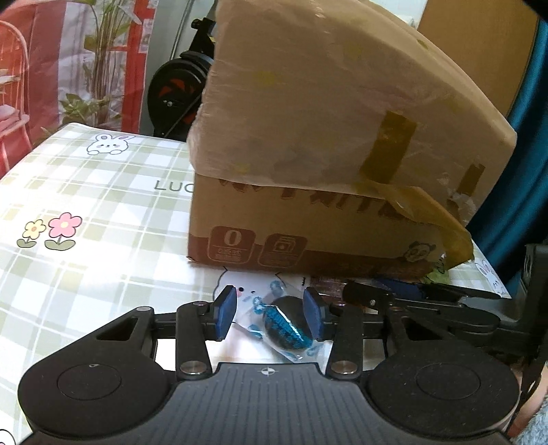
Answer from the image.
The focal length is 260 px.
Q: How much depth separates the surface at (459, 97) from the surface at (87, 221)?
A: ~3.9 inches.
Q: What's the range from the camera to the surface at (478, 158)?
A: ~6.0 inches.
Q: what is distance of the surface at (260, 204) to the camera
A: ~6.7 inches.
